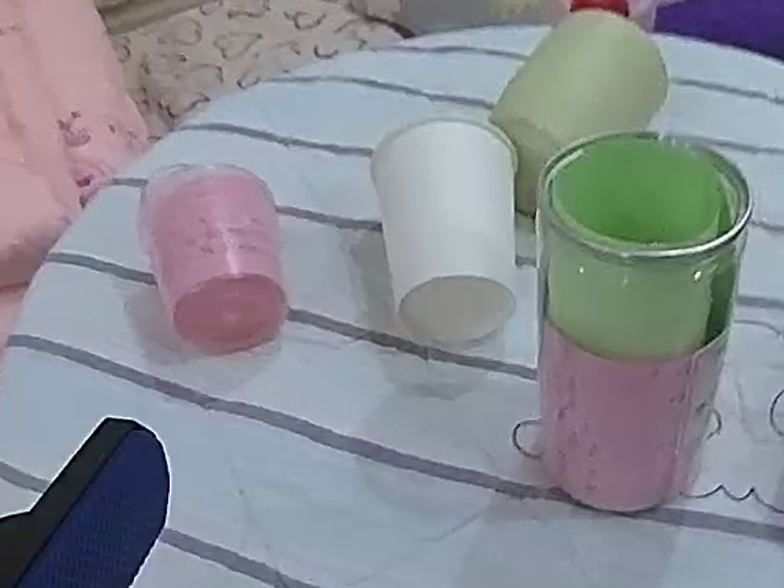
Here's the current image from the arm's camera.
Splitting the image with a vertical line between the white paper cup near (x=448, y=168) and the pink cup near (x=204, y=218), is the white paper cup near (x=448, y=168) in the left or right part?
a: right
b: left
a
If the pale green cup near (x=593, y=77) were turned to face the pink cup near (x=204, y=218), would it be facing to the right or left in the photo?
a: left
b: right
a
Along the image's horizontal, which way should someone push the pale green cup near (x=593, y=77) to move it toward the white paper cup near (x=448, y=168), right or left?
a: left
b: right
a
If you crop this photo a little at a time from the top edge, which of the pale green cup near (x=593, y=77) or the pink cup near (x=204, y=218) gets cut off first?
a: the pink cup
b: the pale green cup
b
